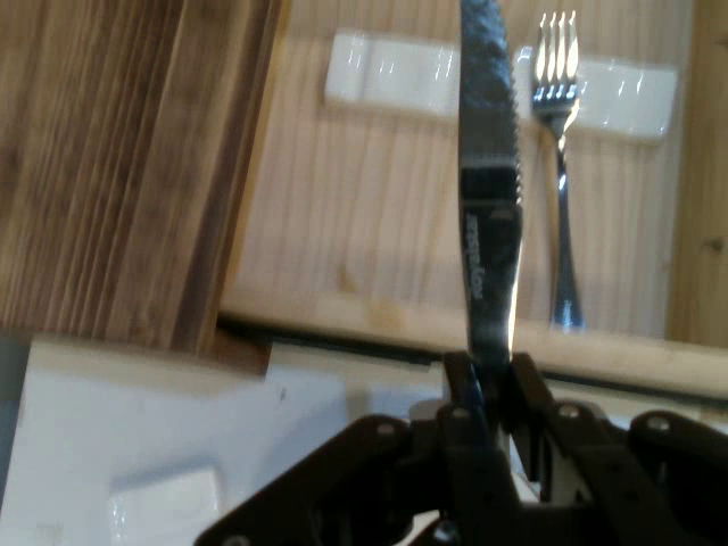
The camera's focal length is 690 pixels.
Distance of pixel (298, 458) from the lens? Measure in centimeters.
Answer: 45.2 centimeters
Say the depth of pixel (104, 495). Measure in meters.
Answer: 0.459 meters
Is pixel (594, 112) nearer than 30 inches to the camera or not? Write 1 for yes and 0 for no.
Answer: 1
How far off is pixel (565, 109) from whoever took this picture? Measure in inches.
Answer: 17.1 inches
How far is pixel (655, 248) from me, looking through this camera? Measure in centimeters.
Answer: 43.4 centimeters
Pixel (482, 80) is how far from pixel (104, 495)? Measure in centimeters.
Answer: 40.9 centimeters
